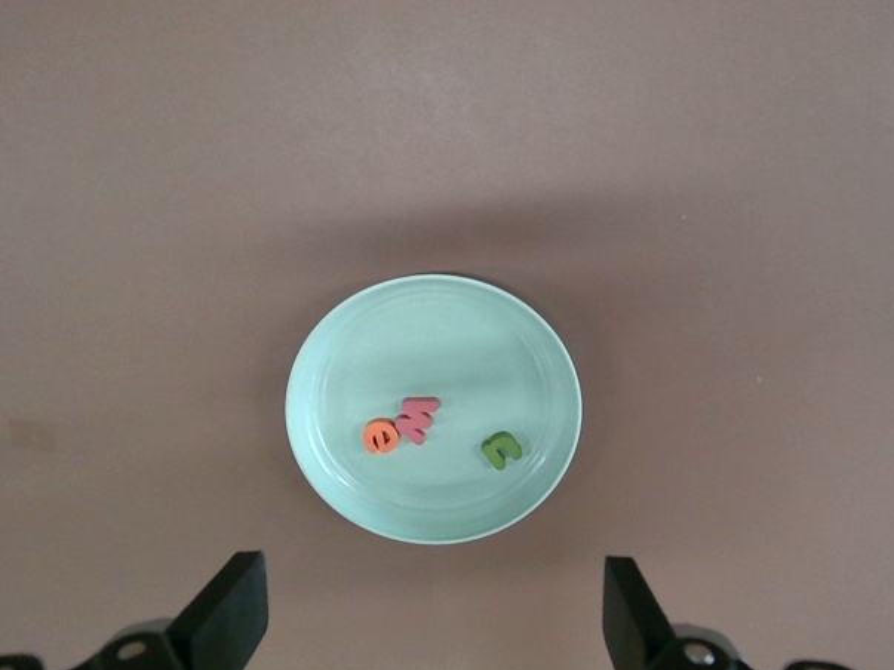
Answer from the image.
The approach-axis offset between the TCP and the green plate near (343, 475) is 246 millimeters.
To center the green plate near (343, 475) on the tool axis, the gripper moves 84 millimeters to the left and 53 millimeters down.
